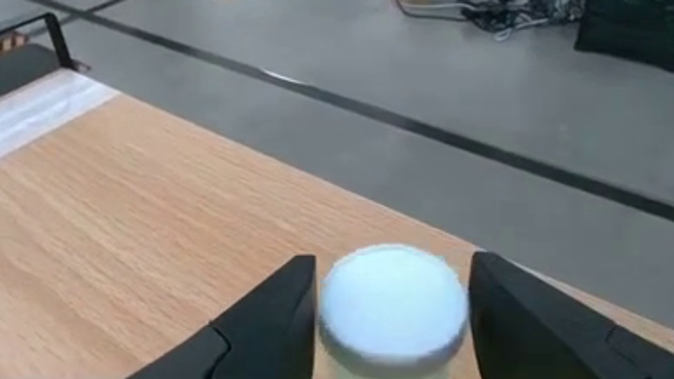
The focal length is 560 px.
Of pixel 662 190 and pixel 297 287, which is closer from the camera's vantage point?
pixel 297 287

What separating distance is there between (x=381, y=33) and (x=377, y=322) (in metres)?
2.689

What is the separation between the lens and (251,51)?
2566mm

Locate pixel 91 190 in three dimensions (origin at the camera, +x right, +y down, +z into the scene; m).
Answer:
(-0.096, 0.000, 0.221)

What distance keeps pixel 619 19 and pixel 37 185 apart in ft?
8.460

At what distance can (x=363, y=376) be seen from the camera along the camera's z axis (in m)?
0.094

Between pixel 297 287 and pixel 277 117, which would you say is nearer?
pixel 297 287

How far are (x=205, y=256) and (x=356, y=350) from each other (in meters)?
0.110

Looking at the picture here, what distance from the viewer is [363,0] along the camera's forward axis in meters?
2.970

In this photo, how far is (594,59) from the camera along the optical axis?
7.808ft

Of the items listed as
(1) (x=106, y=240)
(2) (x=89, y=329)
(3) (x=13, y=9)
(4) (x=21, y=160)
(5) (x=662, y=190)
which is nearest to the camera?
(2) (x=89, y=329)

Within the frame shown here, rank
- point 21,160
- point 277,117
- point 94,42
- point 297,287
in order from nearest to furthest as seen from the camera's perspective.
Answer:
point 297,287 < point 21,160 < point 277,117 < point 94,42

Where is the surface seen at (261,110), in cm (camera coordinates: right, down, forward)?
(-29.0, -30.5, 217.5)

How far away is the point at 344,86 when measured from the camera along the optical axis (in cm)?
229.6

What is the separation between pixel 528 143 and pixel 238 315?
198.3cm

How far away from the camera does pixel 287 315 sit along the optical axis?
0.077 metres

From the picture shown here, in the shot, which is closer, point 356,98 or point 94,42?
point 356,98

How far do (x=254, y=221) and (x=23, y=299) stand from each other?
0.078 meters

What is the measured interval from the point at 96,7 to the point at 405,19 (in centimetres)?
165.1

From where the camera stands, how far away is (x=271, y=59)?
8.194 feet

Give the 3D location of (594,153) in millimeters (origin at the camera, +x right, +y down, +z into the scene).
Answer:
(864, -119, 1872)

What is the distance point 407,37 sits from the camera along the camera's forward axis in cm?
262.1

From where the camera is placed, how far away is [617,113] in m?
2.052
